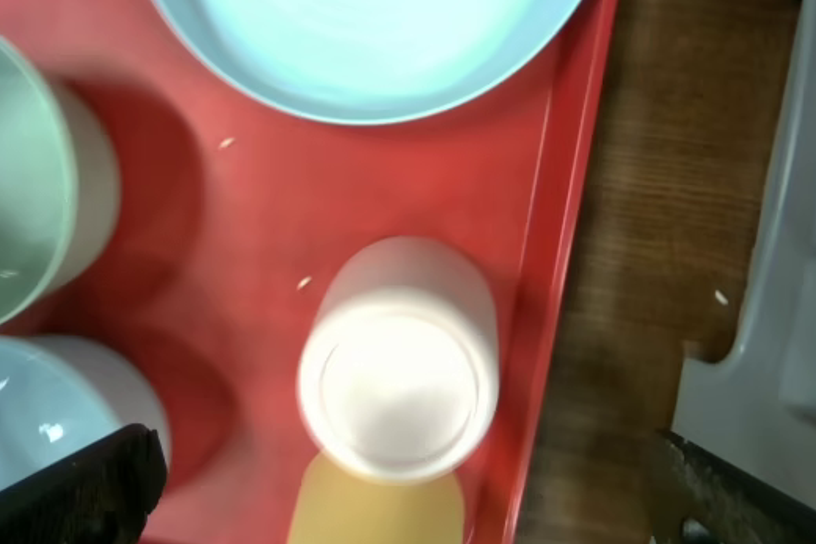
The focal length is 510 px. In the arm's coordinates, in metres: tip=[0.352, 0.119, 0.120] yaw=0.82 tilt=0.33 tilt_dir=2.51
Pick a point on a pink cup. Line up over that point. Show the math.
Pink cup: pixel (400, 369)
Going straight down, the gripper lands at: (404, 373)
Gap right in the image ≈ -0.001 m
Gap up in the image ≈ 0.001 m
Image right, in the arm's axes = (cos(yaw), sin(yaw)) = (cos(0.82), sin(0.82)) = (0.682, 0.731)
Image up, in the arm's axes = (-sin(yaw), cos(yaw)) = (-0.731, 0.682)
Move = gap right × image right + gap up × image up = -0.001 × (0.682, 0.731) + 0.001 × (-0.731, 0.682) = (-0.001, 0.000) m
Goal = tip + move = (0.352, 0.119) + (-0.001, 0.000) = (0.351, 0.119) m
Length of the move = √((-0.001)² + 0.000²) = 0.001 m
Lined up to begin with (within 0.02 m)? 0.001 < 0.02, so yes
